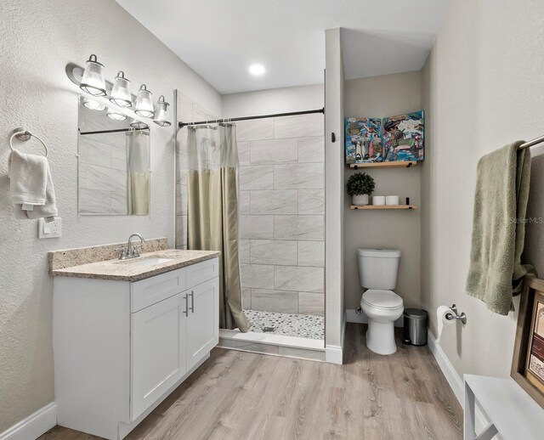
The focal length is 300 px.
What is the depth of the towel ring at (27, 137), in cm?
149.5
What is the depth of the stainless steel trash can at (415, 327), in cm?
266.2
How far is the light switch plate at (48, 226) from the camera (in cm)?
162.8
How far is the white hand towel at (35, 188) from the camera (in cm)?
142.5
